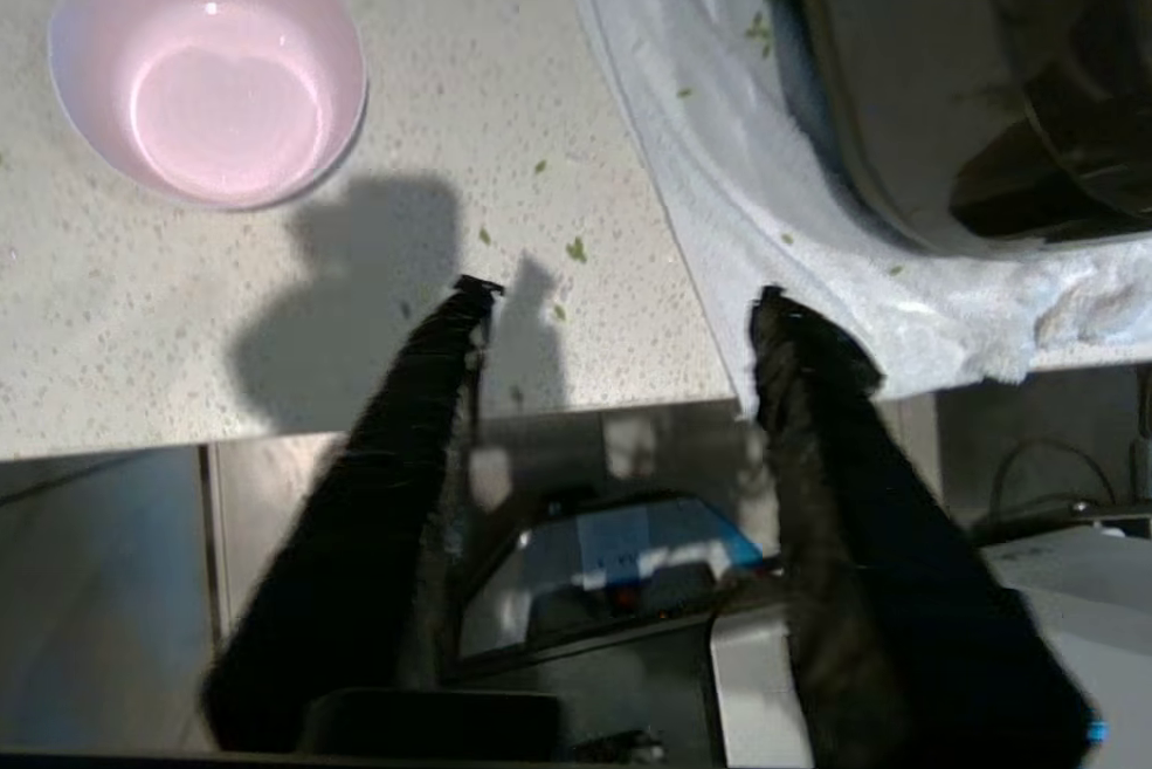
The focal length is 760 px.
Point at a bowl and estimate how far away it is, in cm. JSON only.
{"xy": [207, 64], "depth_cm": 35.9}
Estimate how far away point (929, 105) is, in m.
0.315
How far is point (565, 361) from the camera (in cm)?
39.8
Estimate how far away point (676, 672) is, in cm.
38.5
